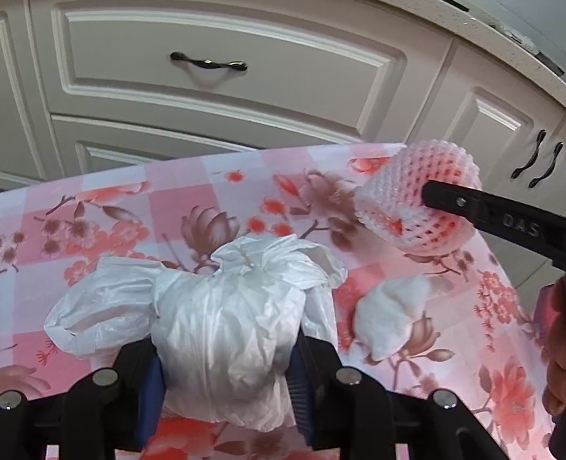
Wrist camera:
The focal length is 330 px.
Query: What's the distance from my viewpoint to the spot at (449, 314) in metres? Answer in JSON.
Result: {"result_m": 0.256}
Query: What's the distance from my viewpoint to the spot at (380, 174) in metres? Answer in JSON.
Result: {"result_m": 0.232}
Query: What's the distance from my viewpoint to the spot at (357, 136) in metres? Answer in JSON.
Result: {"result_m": 0.566}
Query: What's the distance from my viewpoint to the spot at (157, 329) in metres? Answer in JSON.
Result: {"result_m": 0.098}
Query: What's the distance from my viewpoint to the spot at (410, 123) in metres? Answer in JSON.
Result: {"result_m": 0.528}
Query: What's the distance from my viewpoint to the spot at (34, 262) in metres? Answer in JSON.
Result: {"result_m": 0.193}
